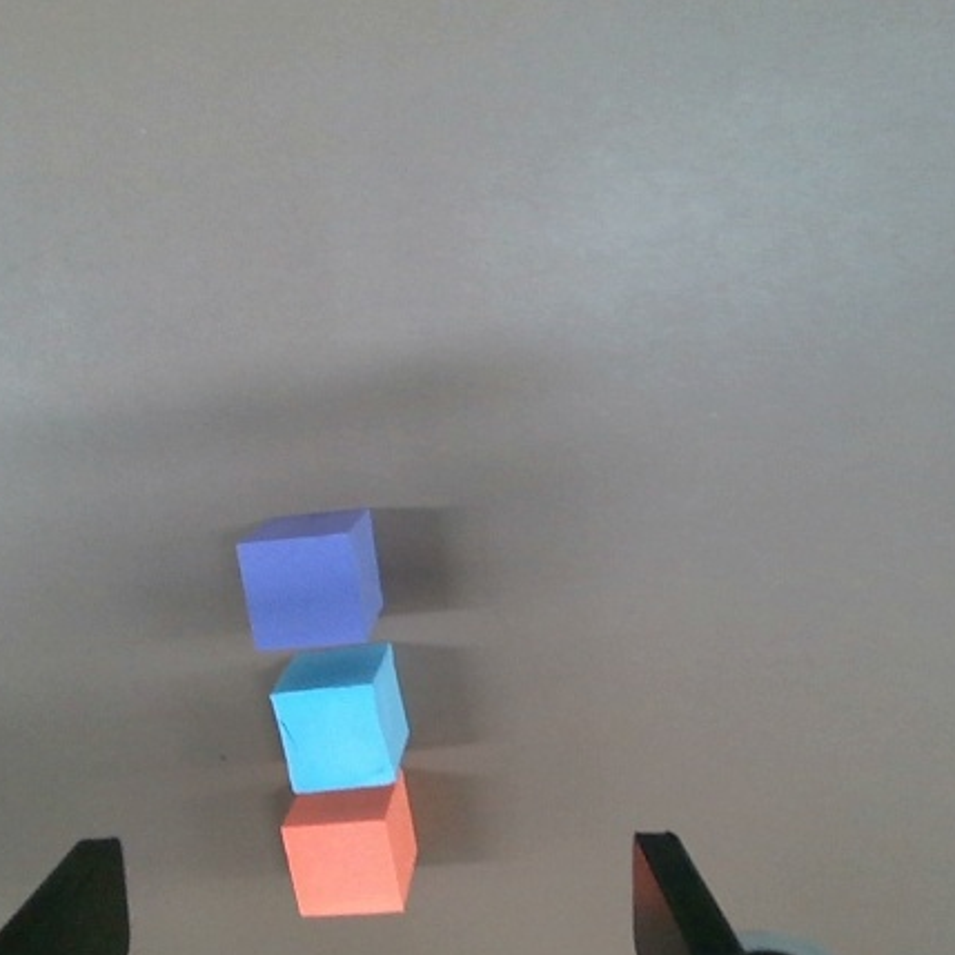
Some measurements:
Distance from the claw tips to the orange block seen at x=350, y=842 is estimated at 13.5 inches.
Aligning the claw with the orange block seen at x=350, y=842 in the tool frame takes 1.4 inches left and 5.9 inches down.
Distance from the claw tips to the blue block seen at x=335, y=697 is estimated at 11.9 inches.
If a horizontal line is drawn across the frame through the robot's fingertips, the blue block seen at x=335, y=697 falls above it.
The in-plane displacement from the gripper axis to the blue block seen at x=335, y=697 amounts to 1.6 inches left and 2.4 inches down.
